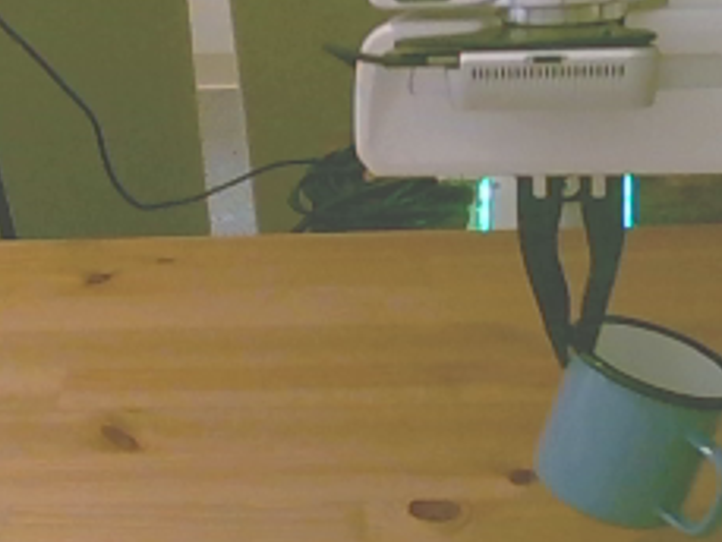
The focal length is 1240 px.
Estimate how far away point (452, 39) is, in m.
0.554
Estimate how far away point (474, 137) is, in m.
0.575
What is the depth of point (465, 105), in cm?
57.1
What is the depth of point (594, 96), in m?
0.555
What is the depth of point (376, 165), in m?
0.593
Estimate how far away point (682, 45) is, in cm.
53.7
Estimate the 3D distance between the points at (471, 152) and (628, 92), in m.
0.077
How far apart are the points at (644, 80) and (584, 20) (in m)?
0.040
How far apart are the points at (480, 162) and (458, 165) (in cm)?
1.1
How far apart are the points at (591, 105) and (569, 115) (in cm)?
1.1
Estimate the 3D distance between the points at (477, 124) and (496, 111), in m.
0.011
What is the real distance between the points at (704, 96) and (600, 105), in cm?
4.5
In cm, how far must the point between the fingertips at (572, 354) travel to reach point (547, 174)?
9.6
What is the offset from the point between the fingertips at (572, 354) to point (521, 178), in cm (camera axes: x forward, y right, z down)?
-3.7, -3.0, -8.4
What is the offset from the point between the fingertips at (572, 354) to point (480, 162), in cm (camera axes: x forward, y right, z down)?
-4.2, -4.9, -9.1
